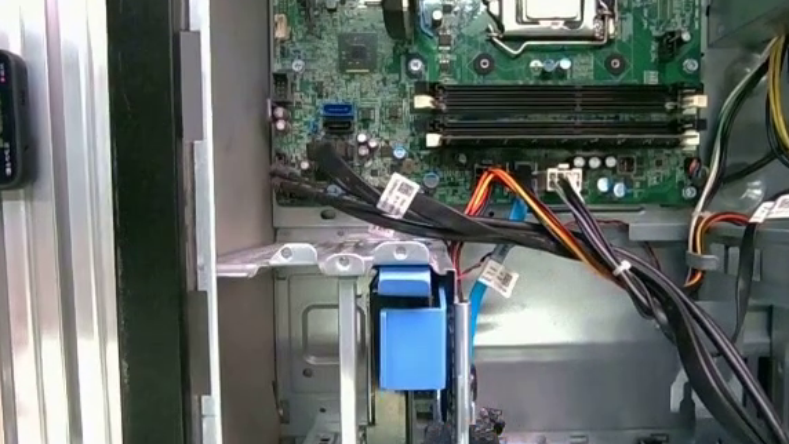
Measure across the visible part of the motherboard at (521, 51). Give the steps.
Real span ~ 24.3 cm
Endpoints: (273, 51), (700, 51)
Span in the image = 700 - 273 = 427 px
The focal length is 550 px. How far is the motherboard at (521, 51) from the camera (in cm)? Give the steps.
Distance from the camera = focal length * real span / span in the image = 550 * 24.3 / 427 = 31.3 cm
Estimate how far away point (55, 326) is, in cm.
33.0
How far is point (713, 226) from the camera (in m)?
0.291
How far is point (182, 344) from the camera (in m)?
0.157
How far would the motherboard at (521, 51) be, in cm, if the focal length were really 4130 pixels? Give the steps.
Distance from the camera = focal length * real span / span in the image = 4130 * 24.3 / 427 = 235.0 cm
